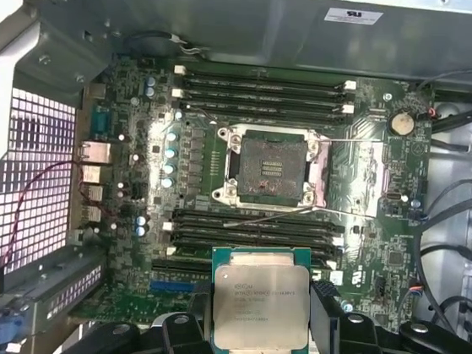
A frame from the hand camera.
What's the z-distance of the cpu from the camera in mm? Format: JSON
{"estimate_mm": 150}
Hey, how wide's the black-framed square socket in mm? Format: JSON
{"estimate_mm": 91}
Need depth of the black-framed square socket from the camera. Answer in mm. Format: JSON
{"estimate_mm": 302}
